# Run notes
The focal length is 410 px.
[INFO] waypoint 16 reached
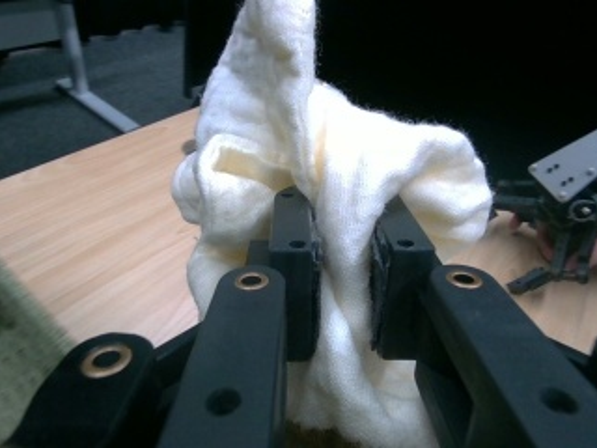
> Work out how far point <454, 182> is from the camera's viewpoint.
4.2 inches
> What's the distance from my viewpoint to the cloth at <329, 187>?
3.8 inches
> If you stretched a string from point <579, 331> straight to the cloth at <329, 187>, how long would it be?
17.3 inches
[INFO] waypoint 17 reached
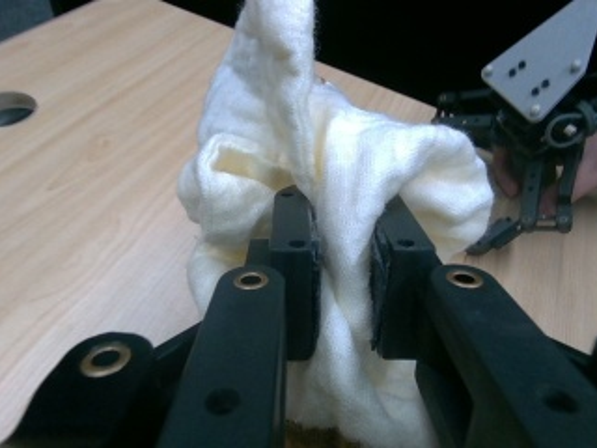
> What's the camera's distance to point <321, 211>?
3.9 inches
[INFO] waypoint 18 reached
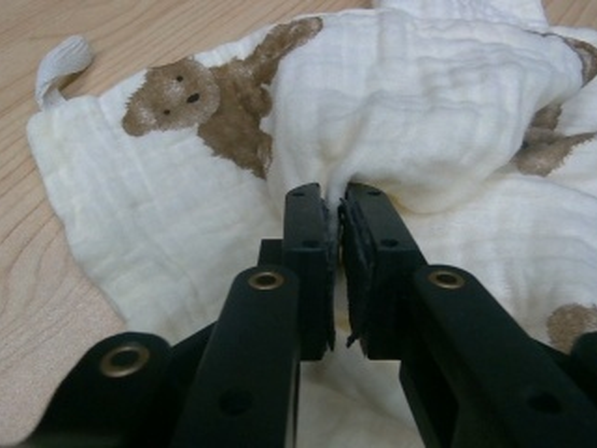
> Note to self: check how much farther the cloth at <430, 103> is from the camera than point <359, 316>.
1.2 inches
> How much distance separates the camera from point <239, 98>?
5.5 inches
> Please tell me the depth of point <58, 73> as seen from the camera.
5.8 inches
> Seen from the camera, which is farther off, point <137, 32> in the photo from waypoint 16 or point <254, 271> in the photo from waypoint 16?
point <137, 32> in the photo from waypoint 16
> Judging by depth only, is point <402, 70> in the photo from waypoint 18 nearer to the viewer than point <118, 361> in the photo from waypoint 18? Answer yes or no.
no
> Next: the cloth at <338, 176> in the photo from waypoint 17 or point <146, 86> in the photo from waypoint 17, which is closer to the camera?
the cloth at <338, 176> in the photo from waypoint 17
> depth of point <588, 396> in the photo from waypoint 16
1.9 inches
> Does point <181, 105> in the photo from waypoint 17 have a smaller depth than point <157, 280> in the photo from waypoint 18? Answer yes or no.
no
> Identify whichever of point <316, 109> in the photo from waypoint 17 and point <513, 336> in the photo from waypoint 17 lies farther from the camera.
point <316, 109> in the photo from waypoint 17
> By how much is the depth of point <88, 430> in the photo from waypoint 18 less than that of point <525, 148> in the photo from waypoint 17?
9.7 inches
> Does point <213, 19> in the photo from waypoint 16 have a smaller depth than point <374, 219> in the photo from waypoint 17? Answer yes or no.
no
